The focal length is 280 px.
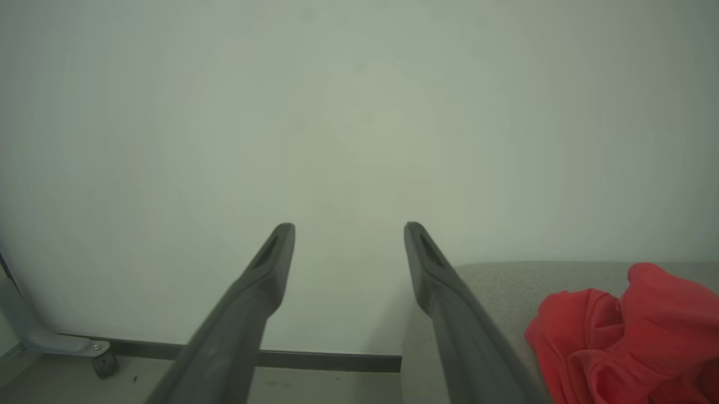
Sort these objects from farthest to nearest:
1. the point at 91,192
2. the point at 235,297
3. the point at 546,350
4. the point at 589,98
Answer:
the point at 91,192
the point at 589,98
the point at 546,350
the point at 235,297

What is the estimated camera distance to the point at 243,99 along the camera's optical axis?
0.451 m

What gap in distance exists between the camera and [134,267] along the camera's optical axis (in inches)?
22.53

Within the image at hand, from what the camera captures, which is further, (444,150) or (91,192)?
(91,192)

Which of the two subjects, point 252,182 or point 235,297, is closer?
point 235,297

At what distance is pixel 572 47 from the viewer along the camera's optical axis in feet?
1.256

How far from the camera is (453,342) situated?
2.59 inches

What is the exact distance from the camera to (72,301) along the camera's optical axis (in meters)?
0.614

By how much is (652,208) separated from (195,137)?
2.530ft

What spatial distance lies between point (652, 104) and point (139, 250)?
919 mm

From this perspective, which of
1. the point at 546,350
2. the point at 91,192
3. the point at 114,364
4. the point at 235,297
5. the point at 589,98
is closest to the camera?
the point at 235,297

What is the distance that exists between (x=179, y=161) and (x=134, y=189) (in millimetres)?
115

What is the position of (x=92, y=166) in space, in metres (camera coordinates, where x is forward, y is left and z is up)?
(0.508, 0.486, 0.066)

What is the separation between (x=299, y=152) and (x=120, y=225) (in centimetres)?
39.8

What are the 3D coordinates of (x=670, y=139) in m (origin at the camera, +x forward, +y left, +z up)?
(0.402, -0.474, 0.096)

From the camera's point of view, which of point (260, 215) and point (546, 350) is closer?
point (546, 350)

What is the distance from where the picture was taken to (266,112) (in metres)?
0.455

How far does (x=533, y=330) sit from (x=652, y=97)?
392 mm

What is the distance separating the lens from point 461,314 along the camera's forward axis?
0.230ft

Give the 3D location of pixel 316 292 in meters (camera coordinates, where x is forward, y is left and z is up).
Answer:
(0.558, 0.084, -0.184)

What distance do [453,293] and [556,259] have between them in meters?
0.538

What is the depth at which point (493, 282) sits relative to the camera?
38.5 centimetres

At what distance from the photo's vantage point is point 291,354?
61.6cm
